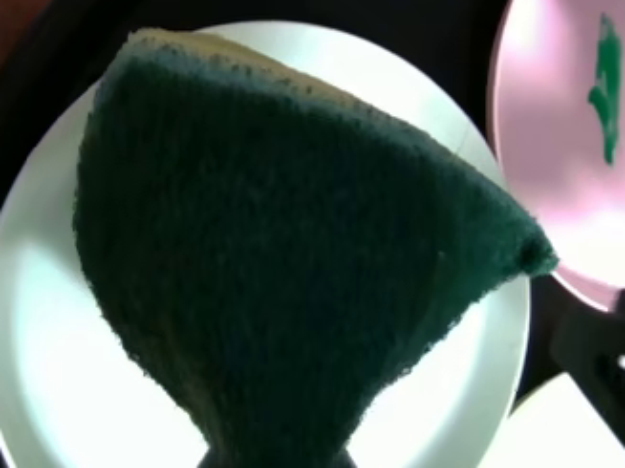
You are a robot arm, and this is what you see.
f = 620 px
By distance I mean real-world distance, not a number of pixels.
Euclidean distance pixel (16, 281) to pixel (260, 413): 130 mm
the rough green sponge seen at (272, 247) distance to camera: 75 mm
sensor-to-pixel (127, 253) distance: 78 mm
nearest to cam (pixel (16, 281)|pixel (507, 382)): Pixel (16, 281)
